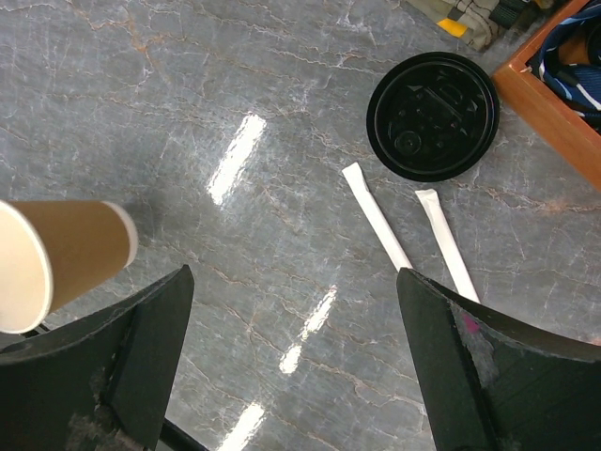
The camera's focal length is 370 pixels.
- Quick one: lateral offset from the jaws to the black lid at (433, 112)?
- Right: 10.4 cm.
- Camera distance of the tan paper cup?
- Around 22.7 cm.
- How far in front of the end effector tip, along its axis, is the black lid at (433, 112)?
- Around 16.2 cm.
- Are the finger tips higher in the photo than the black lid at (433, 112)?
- No.
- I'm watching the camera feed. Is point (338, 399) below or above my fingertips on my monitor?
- Below.
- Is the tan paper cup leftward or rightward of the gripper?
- Left.
